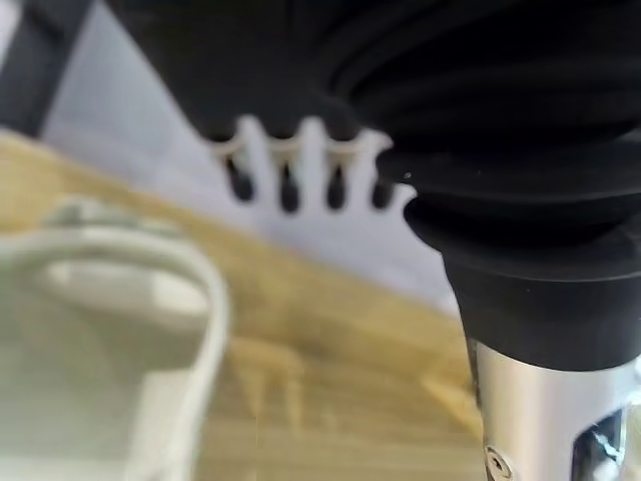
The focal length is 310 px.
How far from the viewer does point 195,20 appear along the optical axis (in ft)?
0.221

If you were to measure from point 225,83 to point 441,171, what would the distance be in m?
0.063

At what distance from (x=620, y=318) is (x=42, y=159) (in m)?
0.346

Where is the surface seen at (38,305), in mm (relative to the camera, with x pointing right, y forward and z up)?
(-144, 156, -23)

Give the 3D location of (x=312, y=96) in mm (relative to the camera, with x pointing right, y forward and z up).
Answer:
(-4, 88, 46)

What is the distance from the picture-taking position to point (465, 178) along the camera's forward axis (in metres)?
0.061

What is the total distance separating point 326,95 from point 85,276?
172 mm

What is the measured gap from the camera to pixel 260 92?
0.289 feet

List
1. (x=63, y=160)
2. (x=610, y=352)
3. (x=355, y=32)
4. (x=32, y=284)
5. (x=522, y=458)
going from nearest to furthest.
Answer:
(x=355, y=32)
(x=610, y=352)
(x=522, y=458)
(x=32, y=284)
(x=63, y=160)

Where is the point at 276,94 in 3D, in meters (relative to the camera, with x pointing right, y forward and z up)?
(-0.014, 0.088, 0.046)

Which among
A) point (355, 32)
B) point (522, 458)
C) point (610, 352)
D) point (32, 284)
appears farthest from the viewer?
point (32, 284)

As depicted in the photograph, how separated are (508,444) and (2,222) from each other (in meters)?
0.351

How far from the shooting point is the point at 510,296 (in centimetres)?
8.2

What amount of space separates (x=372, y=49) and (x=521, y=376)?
9.6cm

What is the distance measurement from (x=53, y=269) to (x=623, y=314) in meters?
0.234

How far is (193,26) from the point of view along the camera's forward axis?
6.9cm

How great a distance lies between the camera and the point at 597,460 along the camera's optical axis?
0.314 ft

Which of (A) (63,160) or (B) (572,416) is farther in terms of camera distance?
(A) (63,160)

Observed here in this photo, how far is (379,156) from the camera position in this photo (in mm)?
77

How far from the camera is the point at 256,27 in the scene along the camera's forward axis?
0.067 m

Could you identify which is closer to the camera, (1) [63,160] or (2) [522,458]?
(2) [522,458]

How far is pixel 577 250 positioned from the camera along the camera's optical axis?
61mm

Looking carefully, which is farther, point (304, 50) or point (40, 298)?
point (40, 298)
